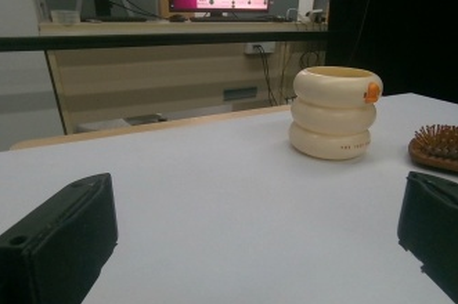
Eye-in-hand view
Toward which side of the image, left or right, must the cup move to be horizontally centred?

left

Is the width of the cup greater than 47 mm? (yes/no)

yes

